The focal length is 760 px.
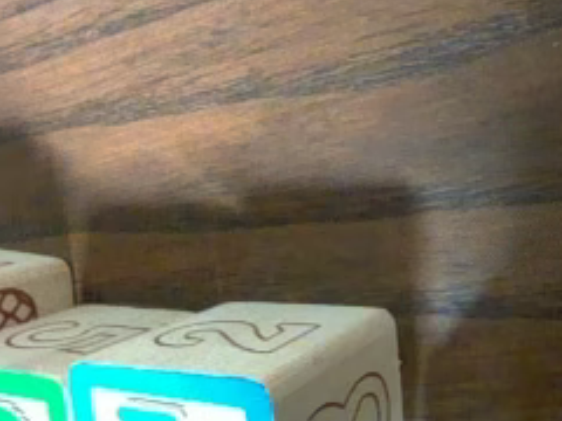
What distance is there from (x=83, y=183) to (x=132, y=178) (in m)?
0.011

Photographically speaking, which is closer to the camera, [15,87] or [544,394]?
[544,394]

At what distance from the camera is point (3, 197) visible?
147mm

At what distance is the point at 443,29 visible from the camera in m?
0.095

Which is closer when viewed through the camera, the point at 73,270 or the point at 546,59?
the point at 546,59

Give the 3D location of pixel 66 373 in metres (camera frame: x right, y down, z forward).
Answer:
(-0.025, 0.020, 0.098)

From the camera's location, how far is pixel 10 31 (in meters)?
0.140

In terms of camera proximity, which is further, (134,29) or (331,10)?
(134,29)

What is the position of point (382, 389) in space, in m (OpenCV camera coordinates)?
(0.014, 0.024, 0.100)

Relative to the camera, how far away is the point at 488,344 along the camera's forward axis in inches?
3.82

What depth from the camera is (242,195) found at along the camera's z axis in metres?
0.117

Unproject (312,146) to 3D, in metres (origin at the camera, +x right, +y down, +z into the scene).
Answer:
(0.005, -0.009, 0.109)

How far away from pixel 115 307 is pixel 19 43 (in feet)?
0.157

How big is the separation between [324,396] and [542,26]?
0.051 meters

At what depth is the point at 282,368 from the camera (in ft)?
0.279

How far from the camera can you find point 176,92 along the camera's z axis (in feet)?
0.398

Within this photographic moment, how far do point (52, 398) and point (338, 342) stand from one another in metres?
0.036

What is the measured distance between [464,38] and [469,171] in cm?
1.7

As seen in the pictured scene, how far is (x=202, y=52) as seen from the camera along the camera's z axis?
11.7cm

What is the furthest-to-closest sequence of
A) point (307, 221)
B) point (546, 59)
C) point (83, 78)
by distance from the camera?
point (83, 78) > point (307, 221) > point (546, 59)

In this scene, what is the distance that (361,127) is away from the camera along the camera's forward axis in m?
0.104

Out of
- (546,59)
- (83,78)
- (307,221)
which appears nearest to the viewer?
(546,59)
